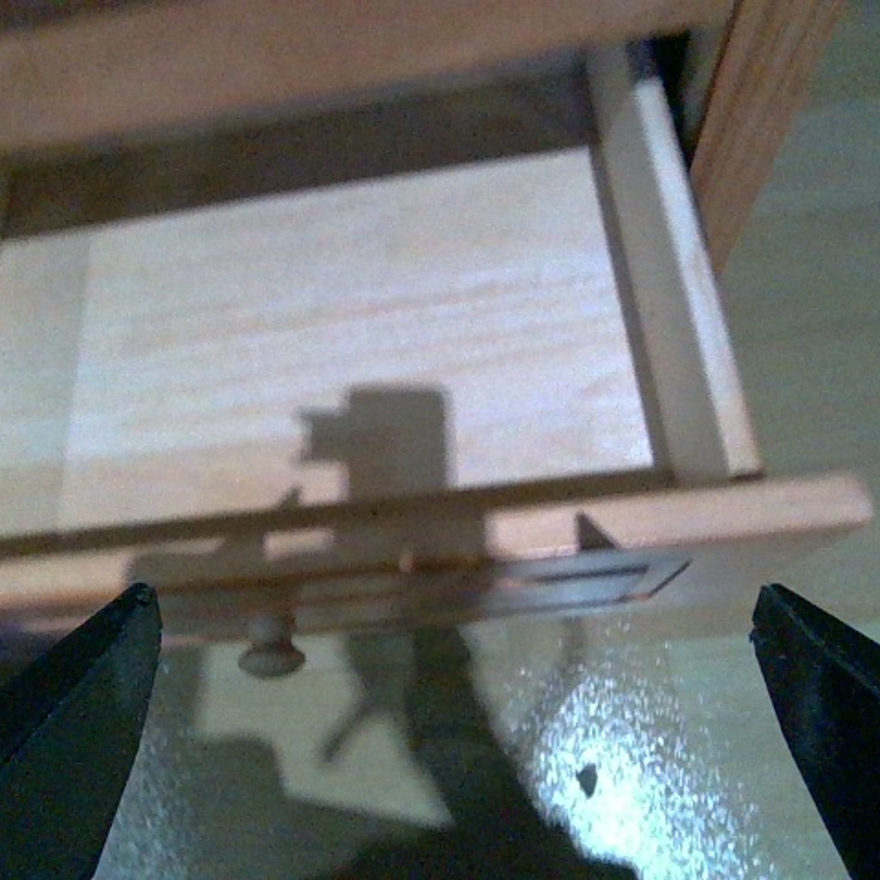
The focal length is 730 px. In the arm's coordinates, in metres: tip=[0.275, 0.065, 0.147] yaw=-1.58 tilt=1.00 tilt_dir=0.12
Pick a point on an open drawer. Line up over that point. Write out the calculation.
Open drawer: pixel (670, 365)
Where the gripper would land: (527, 773)
Offset right in the image ≈ 0.073 m
Offset up in the image ≈ 0.137 m
Image right, in the arm's axes = (cos(yaw), sin(yaw)) = (cos(-1.58), sin(-1.58)) = (-0.009, -1.000)
Image up, in the arm's axes = (-sin(yaw), cos(yaw)) = (1.000, -0.009)
Move = offset right × image right + offset up × image up = 0.073 × (-0.009, -1.000) + 0.137 × (1.000, -0.009) = (0.136, -0.074) m
Goal = tip + move = (0.275, 0.065) + (0.136, -0.074) = (0.411, -0.009) m
Distance to move = √(0.136² + (-0.074)²) = 0.155 m
Lined up to begin with (within 0.02 m)? 0.155 ≥ 0.02, so no
